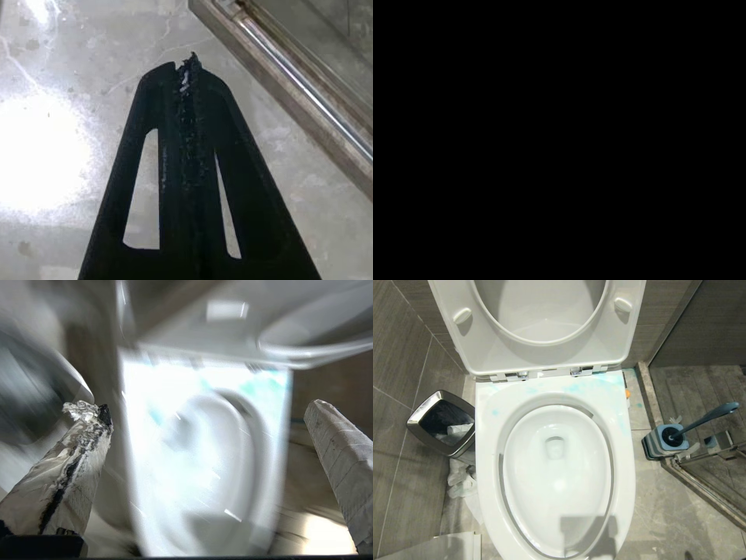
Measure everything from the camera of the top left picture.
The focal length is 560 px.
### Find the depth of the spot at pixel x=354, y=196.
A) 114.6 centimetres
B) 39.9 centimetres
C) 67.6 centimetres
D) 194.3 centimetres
C) 67.6 centimetres

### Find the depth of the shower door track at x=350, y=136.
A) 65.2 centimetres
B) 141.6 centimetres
A) 65.2 centimetres

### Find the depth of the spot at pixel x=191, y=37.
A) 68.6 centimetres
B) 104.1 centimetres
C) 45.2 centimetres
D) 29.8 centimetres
A) 68.6 centimetres

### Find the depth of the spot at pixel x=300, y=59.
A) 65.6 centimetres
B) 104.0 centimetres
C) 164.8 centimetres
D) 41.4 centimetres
A) 65.6 centimetres

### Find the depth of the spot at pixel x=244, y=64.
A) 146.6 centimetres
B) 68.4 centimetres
B) 68.4 centimetres

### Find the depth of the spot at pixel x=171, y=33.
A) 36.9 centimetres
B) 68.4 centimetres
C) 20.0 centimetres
B) 68.4 centimetres

